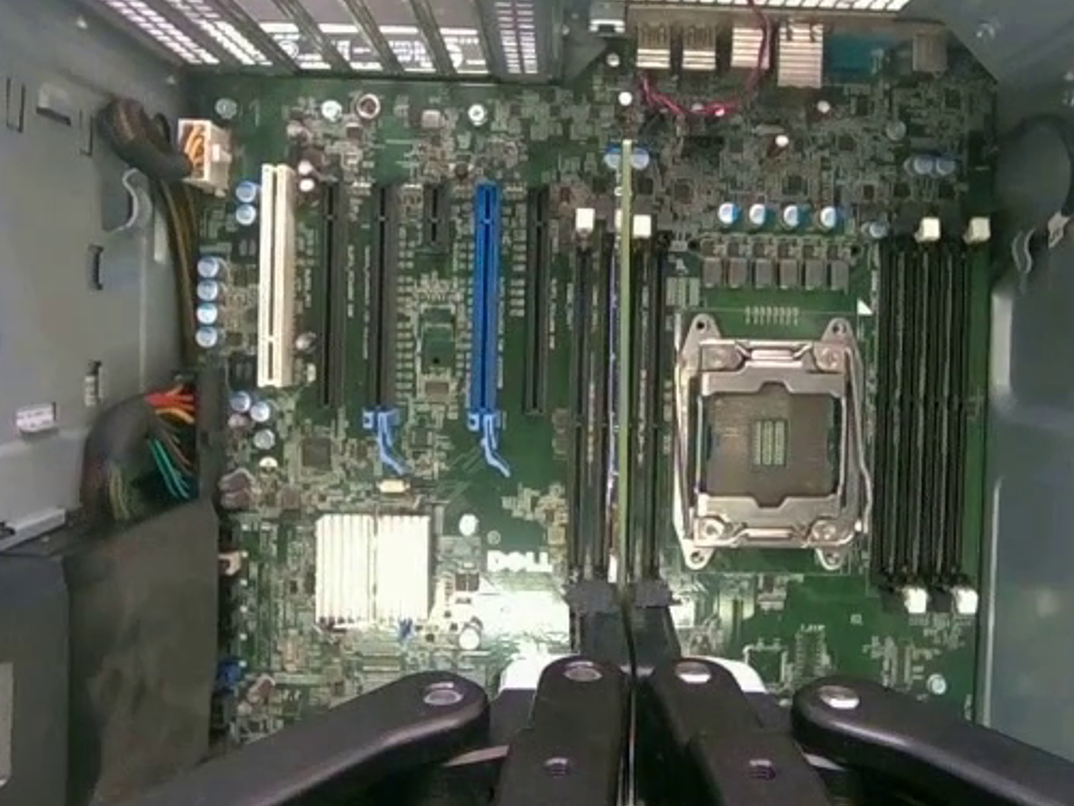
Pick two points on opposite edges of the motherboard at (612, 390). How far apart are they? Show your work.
Physical span: about 30.4 cm
Endpoints: (231, 404), (984, 377)
Apparent span = sqrt((984 - 231)^2 + (404 - 377)^2) = 753 px
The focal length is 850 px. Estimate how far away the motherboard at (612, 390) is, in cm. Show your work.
Distance from the camera = focal length * physical span / apparent span = 850 * 30.4 / 753 = 34.3 cm
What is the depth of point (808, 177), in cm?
34.5
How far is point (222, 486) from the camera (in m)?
0.327
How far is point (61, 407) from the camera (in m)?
0.259
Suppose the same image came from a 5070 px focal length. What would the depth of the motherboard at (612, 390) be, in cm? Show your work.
Distance from the camera = focal length * physical span / apparent span = 5070 * 30.4 / 753 = 204.7 cm
